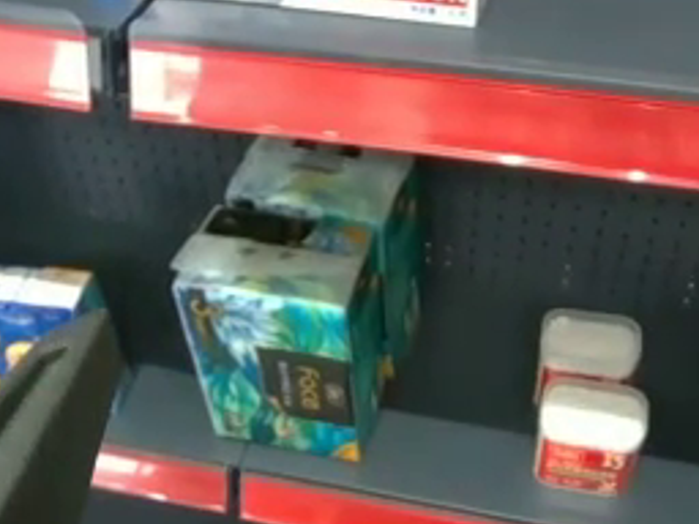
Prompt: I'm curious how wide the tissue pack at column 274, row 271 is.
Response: 0.151 m

